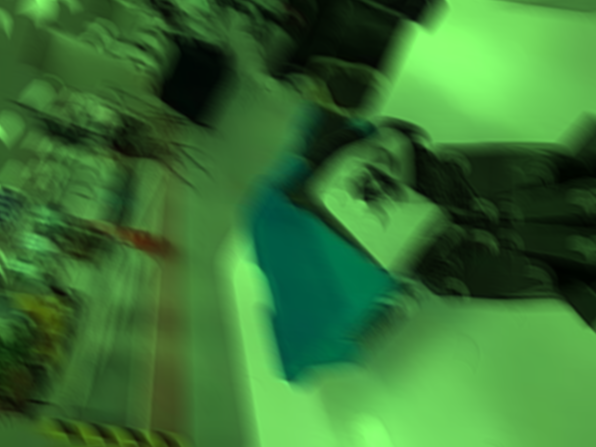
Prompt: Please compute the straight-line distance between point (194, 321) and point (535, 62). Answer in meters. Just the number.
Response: 2.92

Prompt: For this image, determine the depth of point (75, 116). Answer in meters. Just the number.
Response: 7.00

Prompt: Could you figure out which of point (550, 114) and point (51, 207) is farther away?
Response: point (51, 207)

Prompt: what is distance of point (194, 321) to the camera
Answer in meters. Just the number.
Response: 2.98

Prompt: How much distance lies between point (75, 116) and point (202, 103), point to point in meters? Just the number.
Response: 3.95

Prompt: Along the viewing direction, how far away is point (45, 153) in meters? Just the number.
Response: 7.08

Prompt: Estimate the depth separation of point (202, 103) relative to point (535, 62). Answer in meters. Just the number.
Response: 4.02

